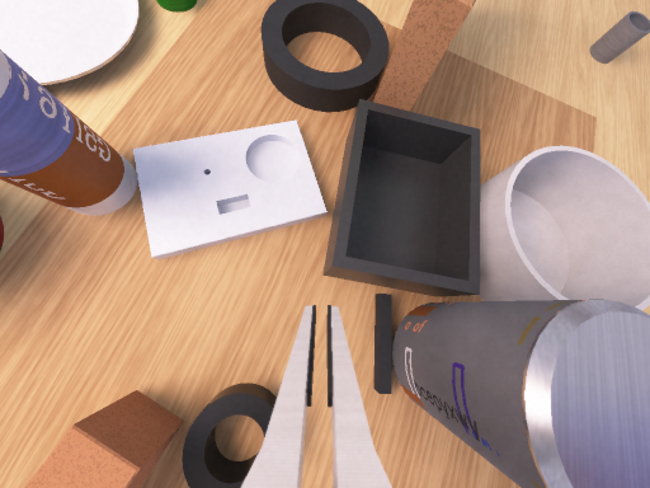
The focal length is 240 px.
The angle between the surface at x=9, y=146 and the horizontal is 90°.
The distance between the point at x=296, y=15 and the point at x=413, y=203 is 19.6 cm.
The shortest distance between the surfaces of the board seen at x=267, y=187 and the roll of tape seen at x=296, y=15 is 2.2 cm.
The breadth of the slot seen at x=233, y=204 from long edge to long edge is 1.1 cm.
